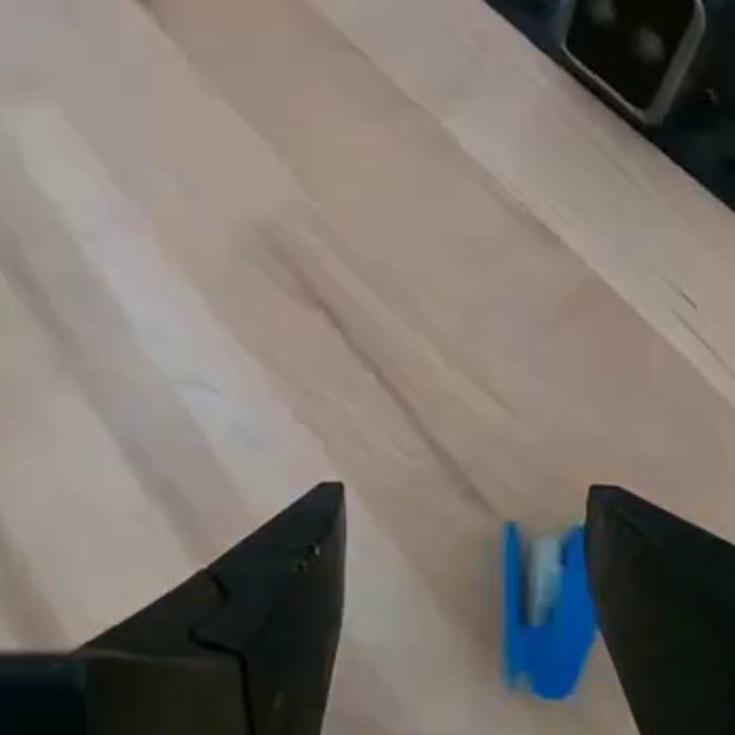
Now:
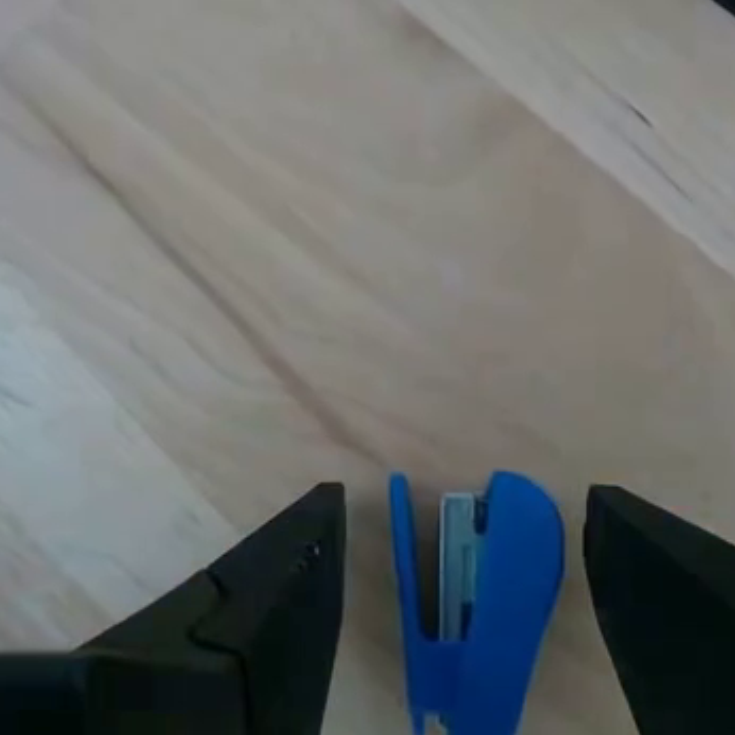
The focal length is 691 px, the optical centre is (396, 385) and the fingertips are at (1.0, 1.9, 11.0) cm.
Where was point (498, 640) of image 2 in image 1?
[567, 630]
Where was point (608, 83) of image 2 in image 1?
[670, 278]
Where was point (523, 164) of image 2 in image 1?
[608, 328]
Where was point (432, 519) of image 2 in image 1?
[527, 552]
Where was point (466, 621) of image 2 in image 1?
[550, 618]
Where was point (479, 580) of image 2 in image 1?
[561, 594]
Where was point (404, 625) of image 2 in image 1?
[506, 617]
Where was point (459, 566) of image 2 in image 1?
[548, 584]
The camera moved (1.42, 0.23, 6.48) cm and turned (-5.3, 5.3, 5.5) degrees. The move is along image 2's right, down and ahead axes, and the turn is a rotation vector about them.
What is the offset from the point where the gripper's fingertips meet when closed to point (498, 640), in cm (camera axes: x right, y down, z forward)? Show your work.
Same point in image 1: (567, 630)
Lens distortion: small
With the camera's turn undone = (567, 630) rotated by (5.3, -5.3, -5.5) degrees = (515, 543)
Parallax in y = 543 − 640 = -97 px
Pixels from centre = 543 − 385 = 158 px
Depth = (focal length × move down − pixels from centre × move ahead) / parallax = (691 × 0.23 − 158 × 6.48) / (-97) = (158.93 − 1023.84) / (-97) = -864.91 / (-97) = 8.9 cm
Right of the camera = (x − centre x) × depth / focal length = (498 − 396) × 8.9 / 691 = 1.3 cm
Down from the camera = (y − centre y) × depth / focal length = (640 − 385) × 8.9 / 691 = 3.3 cm
From the fingertips = (right, down, depth) − fingertips = (1.3, 3.3, 8.9) − (1.0, 1.9, 11.0) = (0.3, 1.4, -2.1) cm
Between the fingers? yes
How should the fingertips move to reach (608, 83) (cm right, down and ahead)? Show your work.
Same point in image 1: (670, 278)
Lens distortion: small
With the camera's turn undone = (670, 278) rotated by (5.3, -5.3, -5.5) degrees = (589, 193)
Parallax in y = 193 − 83 = 110 px
Pixels from centre = 193 − 385 = -192 px
Depth = (focal length × move down − pixels from centre × move ahead) / parallax = (691 × 0.23 − (-192) × 6.48) / 110 = (158.93 − (-1244.16)) / 110 = 1403.09 / 110 = 12.8 cm
Right of the camera = (x − centre x) × depth / focal length = (608 − 396) × 12.8 / 691 = 3.9 cm
Down from the camera = (y − centre y) × depth / focal length = (83 − 385) × 12.8 / 691 = -5.6 cm
From the fingertips = (right, down, depth) − fingertips = (3.9, -5.6, 12.8) − (1.0, 1.9, 11.0) = (2.9, -7.5, 1.8) cm
Between the fingers? no
